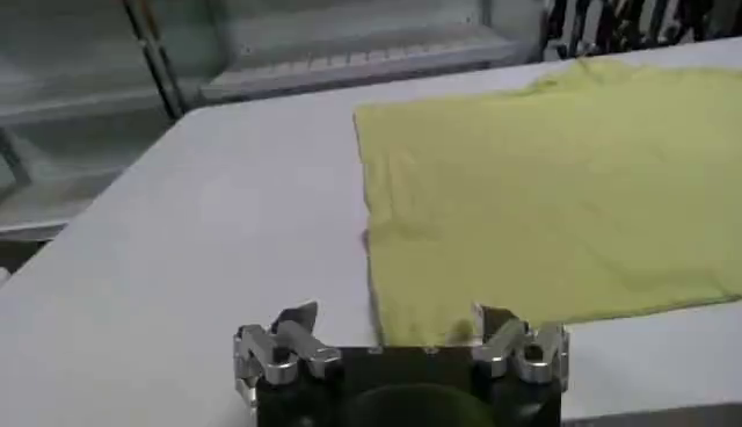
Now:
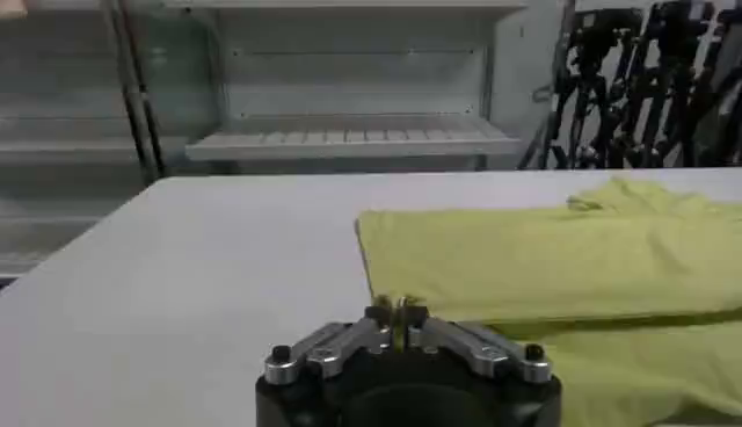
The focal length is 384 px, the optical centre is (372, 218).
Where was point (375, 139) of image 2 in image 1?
[376, 58]
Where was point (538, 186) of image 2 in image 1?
[515, 75]
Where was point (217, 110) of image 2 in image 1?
[224, 48]
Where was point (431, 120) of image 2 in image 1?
[431, 33]
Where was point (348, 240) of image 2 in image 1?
[350, 137]
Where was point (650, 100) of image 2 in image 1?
out of view
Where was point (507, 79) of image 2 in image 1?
out of view
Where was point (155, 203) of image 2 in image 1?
[191, 130]
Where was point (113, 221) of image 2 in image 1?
[161, 145]
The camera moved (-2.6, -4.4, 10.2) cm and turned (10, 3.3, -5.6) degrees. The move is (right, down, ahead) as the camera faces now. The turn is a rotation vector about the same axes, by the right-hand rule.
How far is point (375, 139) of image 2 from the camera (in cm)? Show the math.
In image 1: (376, 58)
Lens distortion: small
Corrected for the turn = (376, 58) rotated by (-10, -3.3, 5.6) degrees = (366, 132)
Parallax in x = 366 - 375 = -9 px, too small to triangulate
Estimated depth ≈ 106.5 cm
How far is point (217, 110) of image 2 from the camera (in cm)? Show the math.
In image 1: (224, 48)
Lens distortion: small
Corrected for the turn = (224, 48) rotated by (-10, -3.3, 5.6) degrees = (222, 106)
Parallax in x = 222 - 217 = 5 px, too small to triangulate
Estimated depth ≈ 127.3 cm
